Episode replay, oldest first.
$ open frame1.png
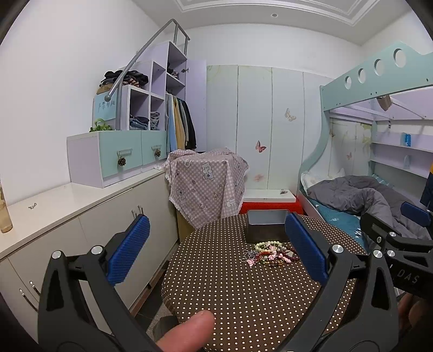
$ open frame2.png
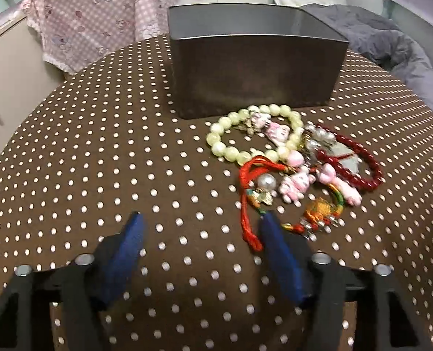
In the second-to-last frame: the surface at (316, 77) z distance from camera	5 ft
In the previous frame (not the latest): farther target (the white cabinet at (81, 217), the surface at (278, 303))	The white cabinet at (81, 217)
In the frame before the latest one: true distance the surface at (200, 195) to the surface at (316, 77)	6 ft
